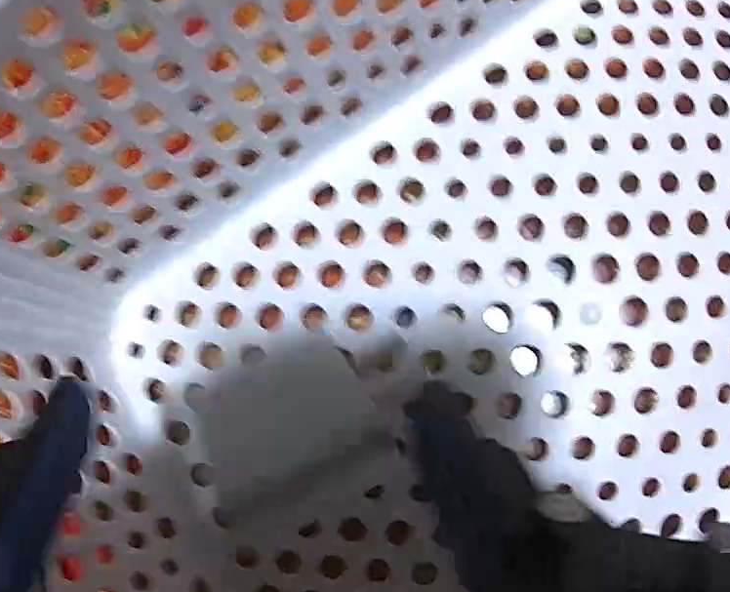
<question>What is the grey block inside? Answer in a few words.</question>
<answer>A white container with holes</answer>
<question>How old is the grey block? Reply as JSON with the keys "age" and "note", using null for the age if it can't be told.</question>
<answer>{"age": null, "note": "The photo doesn't show how old the block is."}</answer>
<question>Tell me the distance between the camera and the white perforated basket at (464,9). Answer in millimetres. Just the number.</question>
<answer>166</answer>
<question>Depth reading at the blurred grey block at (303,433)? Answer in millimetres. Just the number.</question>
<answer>177</answer>
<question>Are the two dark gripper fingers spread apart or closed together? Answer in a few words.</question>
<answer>Spread apart</answer>
